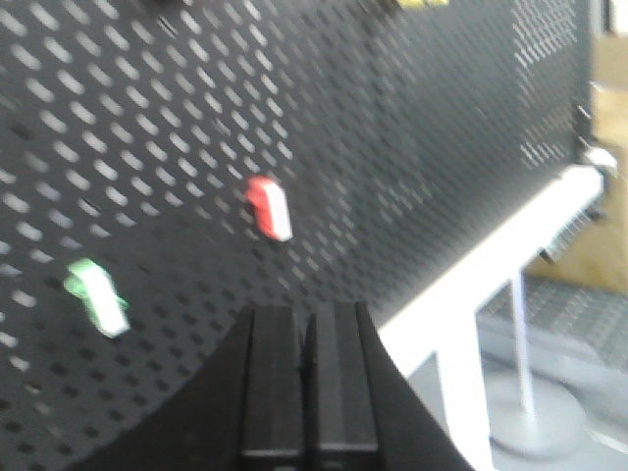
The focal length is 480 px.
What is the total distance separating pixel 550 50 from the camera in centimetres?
61.5

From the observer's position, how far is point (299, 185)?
1.213ft

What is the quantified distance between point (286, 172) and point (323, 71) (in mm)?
84

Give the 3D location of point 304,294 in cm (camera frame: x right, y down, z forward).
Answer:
(0.2, 6.4, 38.7)

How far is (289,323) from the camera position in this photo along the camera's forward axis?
0.102 m

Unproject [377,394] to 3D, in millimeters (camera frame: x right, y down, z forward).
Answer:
(12, 29, 79)

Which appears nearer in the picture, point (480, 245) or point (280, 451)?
point (280, 451)

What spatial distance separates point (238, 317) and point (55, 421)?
9.05 inches

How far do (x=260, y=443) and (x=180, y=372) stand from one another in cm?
26.9

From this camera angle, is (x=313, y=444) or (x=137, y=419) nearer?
(x=313, y=444)

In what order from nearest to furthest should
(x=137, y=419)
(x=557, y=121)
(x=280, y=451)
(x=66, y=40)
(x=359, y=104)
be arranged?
(x=280, y=451) → (x=66, y=40) → (x=137, y=419) → (x=359, y=104) → (x=557, y=121)

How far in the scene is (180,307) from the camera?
0.313 m

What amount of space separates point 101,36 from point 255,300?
197mm

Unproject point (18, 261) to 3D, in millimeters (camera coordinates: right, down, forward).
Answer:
(-145, 24, 250)

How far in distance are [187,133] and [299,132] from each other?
93 mm

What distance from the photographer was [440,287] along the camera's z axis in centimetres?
51.2

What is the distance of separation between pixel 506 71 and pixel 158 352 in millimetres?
474

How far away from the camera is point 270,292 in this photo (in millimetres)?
363

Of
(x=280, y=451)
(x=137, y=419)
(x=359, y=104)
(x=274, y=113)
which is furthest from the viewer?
(x=359, y=104)

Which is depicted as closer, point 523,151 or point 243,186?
point 243,186

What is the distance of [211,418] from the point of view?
0.236 feet

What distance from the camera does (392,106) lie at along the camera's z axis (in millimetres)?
428

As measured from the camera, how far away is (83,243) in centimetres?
26.9
